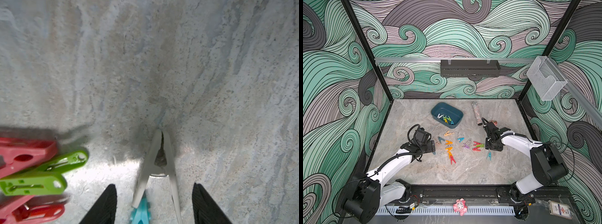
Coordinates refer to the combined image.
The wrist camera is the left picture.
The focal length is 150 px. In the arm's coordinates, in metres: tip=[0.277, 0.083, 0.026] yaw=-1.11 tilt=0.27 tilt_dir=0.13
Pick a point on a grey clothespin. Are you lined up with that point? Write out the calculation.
Grey clothespin: pixel (151, 161)
Spot straight below the gripper: (148, 172)
Gap right in the image ~ 0.002 m
Gap up in the image ~ 0.009 m
Image right, in the arm's axes = (cos(yaw), sin(yaw)) = (cos(-1.11), sin(-1.11)) = (0.445, -0.896)
Image up, in the arm's axes = (-sin(yaw), cos(yaw)) = (0.896, 0.445)
Move = gap right * image right + gap up * image up = 0.002 * (0.445, -0.896) + 0.009 * (0.896, 0.445) = (0.009, 0.002) m
Goal = tip + move = (0.277, 0.083) + (0.009, 0.002) = (0.286, 0.085) m
Distance to move = sqrt(0.009**2 + 0.002**2) = 0.009 m
Lined up (within 0.02 m)? 0.009 < 0.02, so yes
